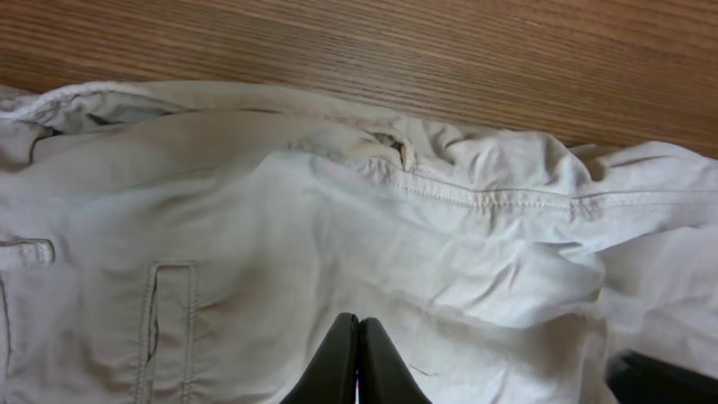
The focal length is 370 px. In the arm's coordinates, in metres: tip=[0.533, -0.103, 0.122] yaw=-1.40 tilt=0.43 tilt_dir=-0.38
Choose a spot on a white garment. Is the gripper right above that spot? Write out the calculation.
White garment: pixel (255, 213)
Where the gripper would land: (313, 250)
Offset right in the picture ≈ -0.029 m
Offset up in the picture ≈ 0.020 m
Picture right, in the arm's axes = (cos(yaw), sin(yaw)) = (cos(-1.40), sin(-1.40)) = (0.170, -0.985)
Picture up, in the arm's axes = (-sin(yaw), cos(yaw)) = (0.985, 0.170)
Move = offset right · picture right + offset up · picture up = -0.029 · (0.170, -0.985) + 0.020 · (0.985, 0.170) = (0.015, 0.032) m
Goal = tip + move = (0.533, -0.103) + (0.015, 0.032) = (0.548, -0.071) m
Distance to move = √(0.015² + 0.032²) = 0.035 m
Lined up (within 0.02 m)? 0.035 ≥ 0.02, so no
